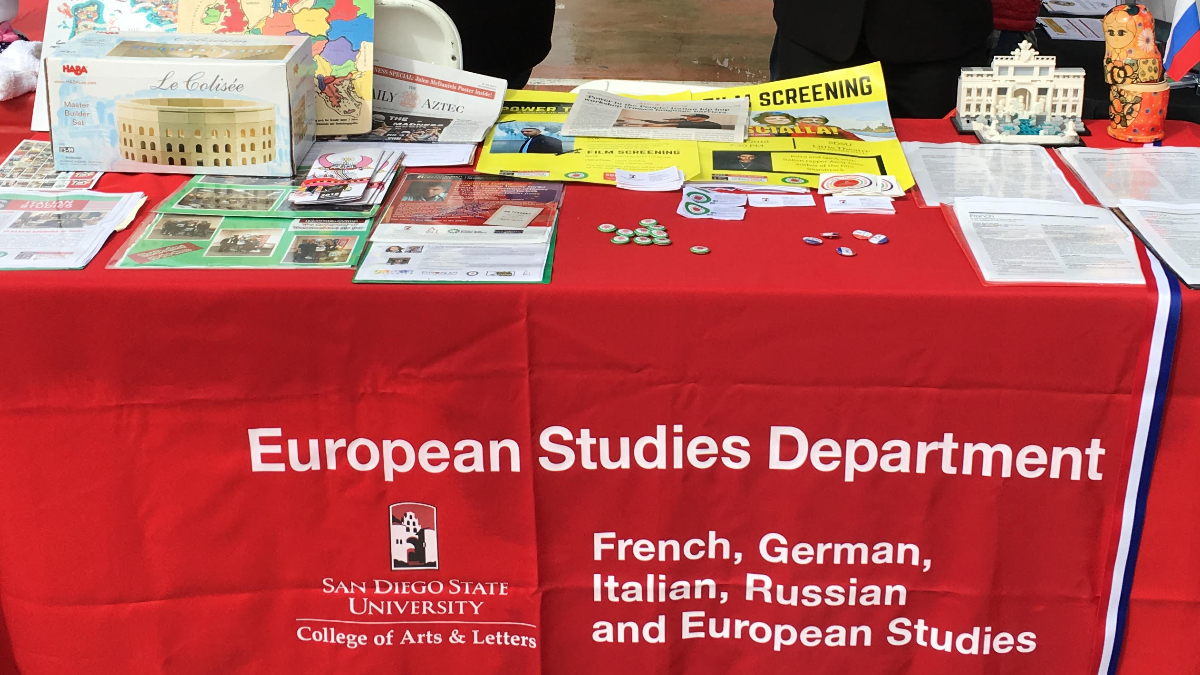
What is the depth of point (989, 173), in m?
2.219
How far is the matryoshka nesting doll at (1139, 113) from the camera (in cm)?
241.0
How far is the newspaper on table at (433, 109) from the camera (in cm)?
245.3
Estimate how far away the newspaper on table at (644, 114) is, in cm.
244.7
